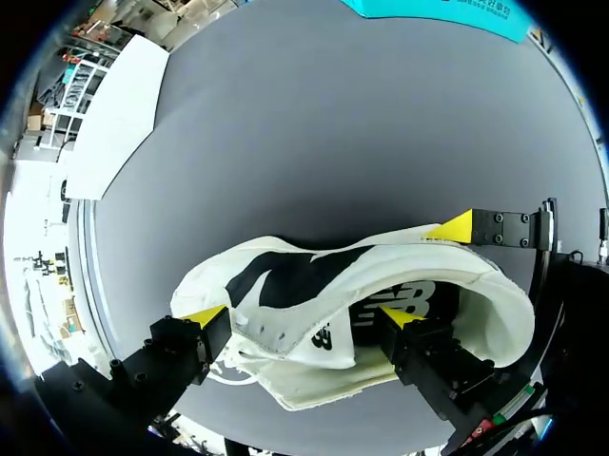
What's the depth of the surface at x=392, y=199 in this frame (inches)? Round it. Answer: 6 inches
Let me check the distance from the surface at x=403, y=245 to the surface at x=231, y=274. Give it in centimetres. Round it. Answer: 12 centimetres
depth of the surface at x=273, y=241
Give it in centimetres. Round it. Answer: 18 centimetres
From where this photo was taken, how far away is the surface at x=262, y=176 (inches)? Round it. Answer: 8 inches
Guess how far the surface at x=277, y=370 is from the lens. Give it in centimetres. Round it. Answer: 10 centimetres
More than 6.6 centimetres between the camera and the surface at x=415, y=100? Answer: yes
